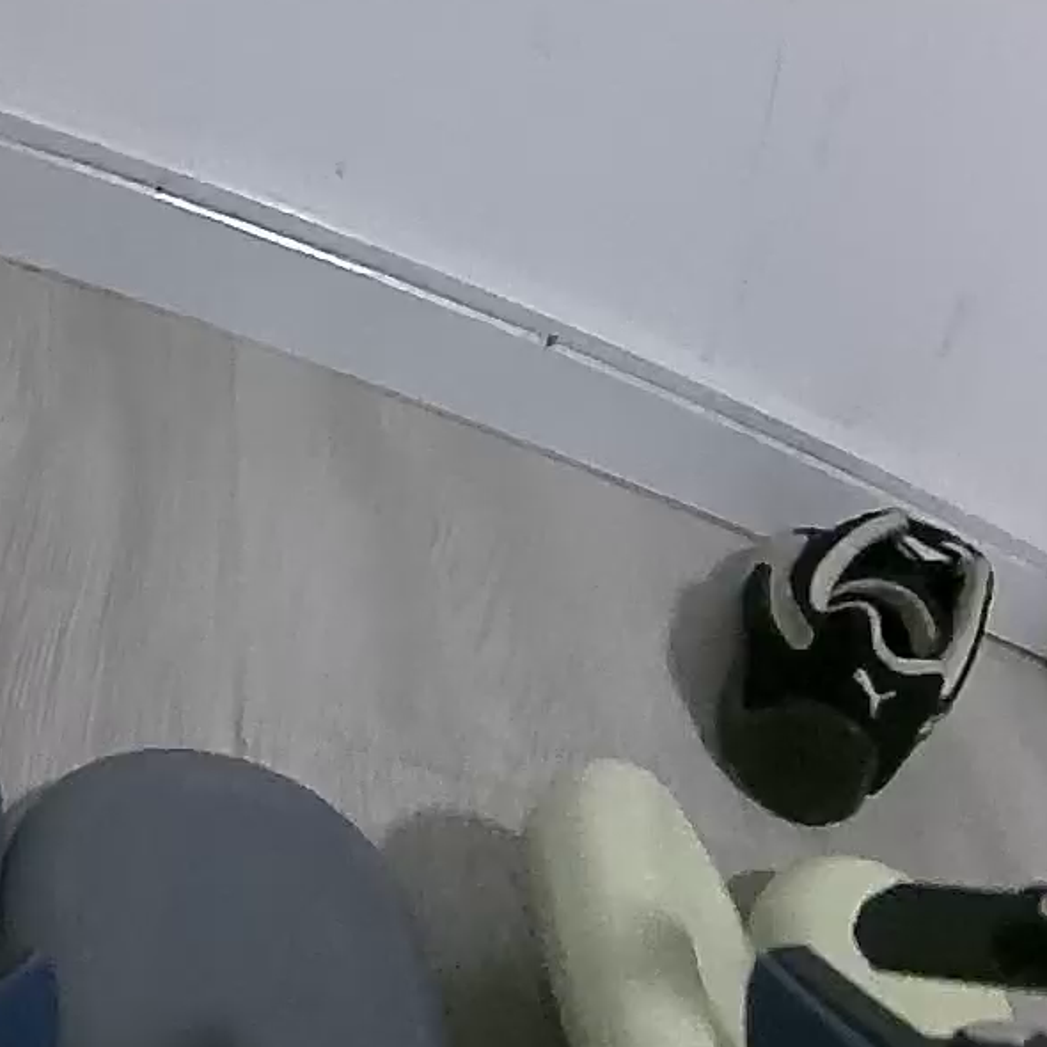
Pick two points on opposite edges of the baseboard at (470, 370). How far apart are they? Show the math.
Real span ≈ 5.7 cm
Opposite edges: (454, 415), (497, 300)
Span in the image = √((497 - 454)² + (415 - 300)²) = 123 px
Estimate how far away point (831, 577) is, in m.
0.497
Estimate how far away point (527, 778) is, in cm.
43.0
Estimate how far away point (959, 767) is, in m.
0.597
